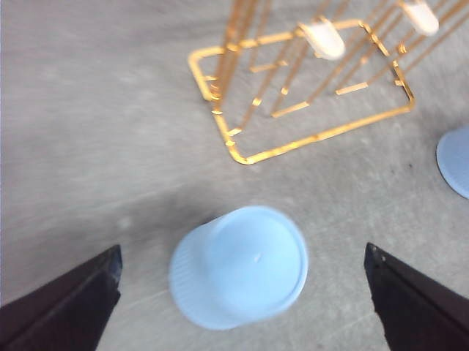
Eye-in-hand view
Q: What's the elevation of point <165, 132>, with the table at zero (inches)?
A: 0 inches
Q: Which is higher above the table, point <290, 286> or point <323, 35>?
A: point <323, 35>
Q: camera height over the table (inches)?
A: 11 inches
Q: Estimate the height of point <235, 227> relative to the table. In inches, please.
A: 4 inches
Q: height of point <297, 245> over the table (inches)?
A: 4 inches
